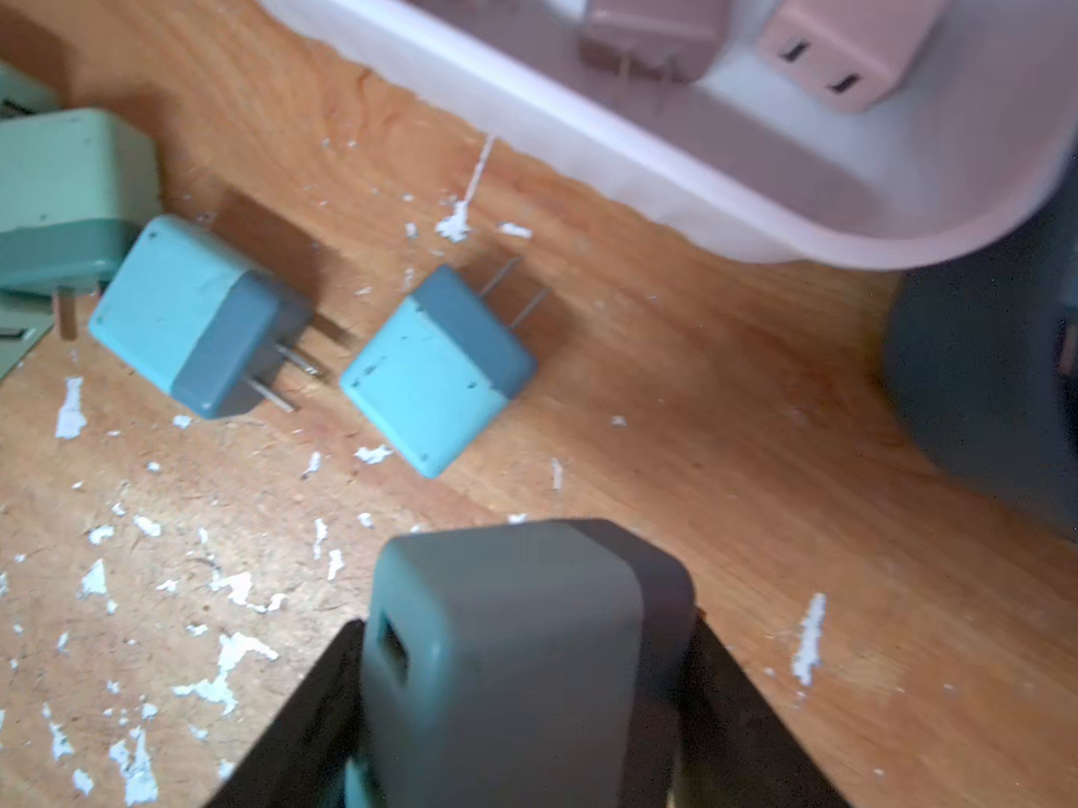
[request] How far into the scene is the white bin at (775, 146), counting from the camera (centimeters)?
[reply] 17.6
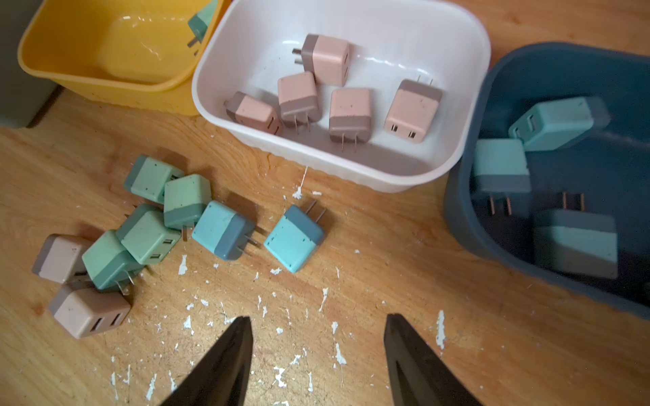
[request] How far into the scene is the white bin at (425, 40), counting from the camera (centimeters)?
[reply] 22.3
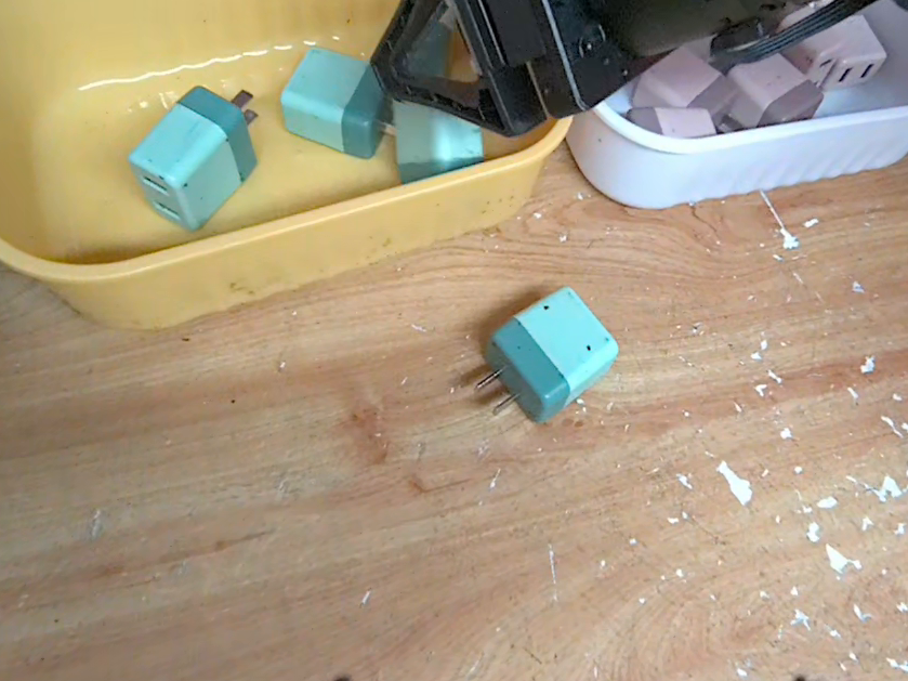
[request] How far into the scene is the yellow bin at (76, 40), counting from the camera (centimeters)?
[reply] 34.0
